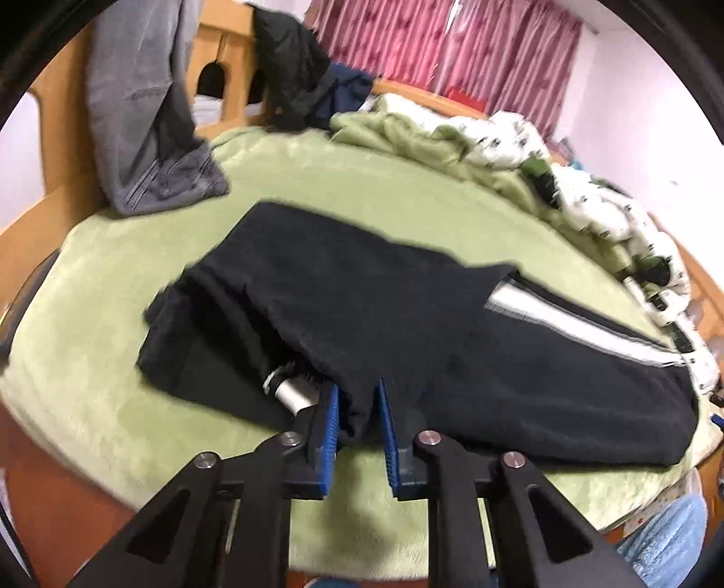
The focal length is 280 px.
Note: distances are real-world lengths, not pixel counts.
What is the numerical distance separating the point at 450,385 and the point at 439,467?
94mm

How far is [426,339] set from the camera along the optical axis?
15.6 centimetres

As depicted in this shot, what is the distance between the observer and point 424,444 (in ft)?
0.235

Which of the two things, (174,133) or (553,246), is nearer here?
(174,133)

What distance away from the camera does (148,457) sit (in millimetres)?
95

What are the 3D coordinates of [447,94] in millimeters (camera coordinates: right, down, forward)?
(728, -1771, 1632)

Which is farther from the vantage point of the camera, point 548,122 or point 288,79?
point 548,122

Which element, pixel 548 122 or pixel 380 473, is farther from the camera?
pixel 548 122

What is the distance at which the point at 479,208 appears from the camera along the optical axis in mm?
566

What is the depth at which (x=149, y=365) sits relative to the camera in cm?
11.3

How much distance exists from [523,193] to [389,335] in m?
0.860

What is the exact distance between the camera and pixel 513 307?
263 millimetres

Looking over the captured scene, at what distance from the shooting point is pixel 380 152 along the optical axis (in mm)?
739

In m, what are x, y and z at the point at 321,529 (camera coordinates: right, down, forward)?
(-0.017, 0.100, 0.100)

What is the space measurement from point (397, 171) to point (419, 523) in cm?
67.1

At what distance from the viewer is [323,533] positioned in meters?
0.099

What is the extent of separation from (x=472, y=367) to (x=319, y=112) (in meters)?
0.984
